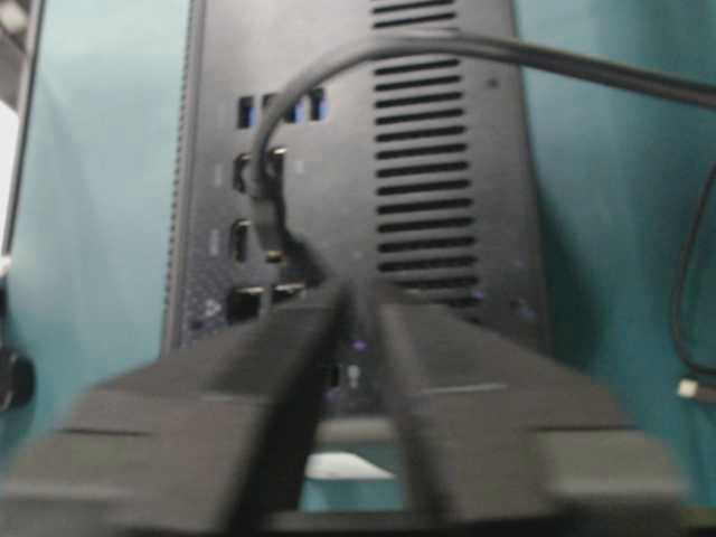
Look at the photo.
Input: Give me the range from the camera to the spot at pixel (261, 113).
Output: 0.244 meters
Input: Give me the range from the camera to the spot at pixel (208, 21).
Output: 0.261 meters
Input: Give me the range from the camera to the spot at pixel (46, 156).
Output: 0.491 meters
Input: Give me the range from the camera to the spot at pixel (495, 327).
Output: 0.204 meters
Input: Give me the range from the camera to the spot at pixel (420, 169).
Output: 0.227 meters
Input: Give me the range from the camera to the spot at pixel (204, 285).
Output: 0.227 meters
